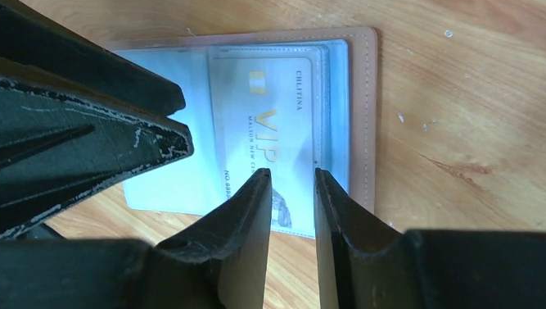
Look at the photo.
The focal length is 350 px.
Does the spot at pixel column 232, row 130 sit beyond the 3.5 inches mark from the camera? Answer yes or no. yes
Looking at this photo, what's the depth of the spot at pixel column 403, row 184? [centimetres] approx. 16.4 centimetres
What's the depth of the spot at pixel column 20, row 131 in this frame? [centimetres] approx. 11.1 centimetres
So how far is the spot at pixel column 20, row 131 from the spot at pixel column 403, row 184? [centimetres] approx. 15.1 centimetres
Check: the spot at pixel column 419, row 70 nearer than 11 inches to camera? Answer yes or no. yes
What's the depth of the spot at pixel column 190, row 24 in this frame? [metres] approx. 0.185 metres
